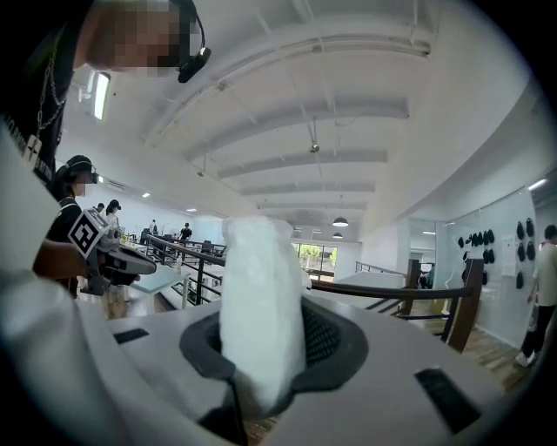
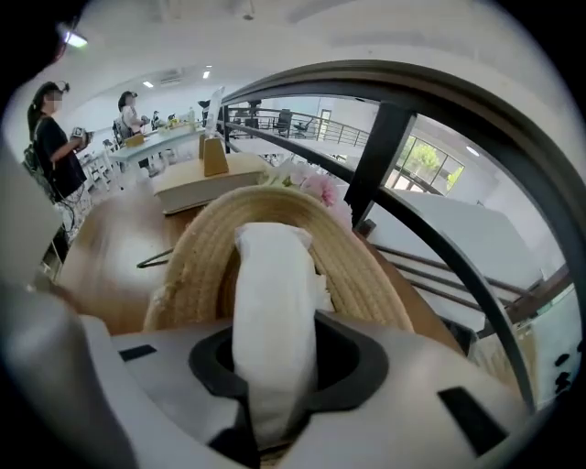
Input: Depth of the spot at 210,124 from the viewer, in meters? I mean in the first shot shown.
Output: 2.27 m.
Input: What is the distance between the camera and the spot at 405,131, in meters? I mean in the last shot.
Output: 0.15 m.
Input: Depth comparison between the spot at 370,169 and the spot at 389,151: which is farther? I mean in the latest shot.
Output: The spot at 370,169.
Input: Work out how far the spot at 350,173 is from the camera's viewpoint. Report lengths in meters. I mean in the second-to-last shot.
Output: 3.57 m.
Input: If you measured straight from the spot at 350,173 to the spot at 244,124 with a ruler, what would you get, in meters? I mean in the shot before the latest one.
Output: 3.19 m.
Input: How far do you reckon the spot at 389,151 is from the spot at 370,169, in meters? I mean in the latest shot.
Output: 0.05 m.
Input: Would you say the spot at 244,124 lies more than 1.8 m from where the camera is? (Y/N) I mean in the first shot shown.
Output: Y.
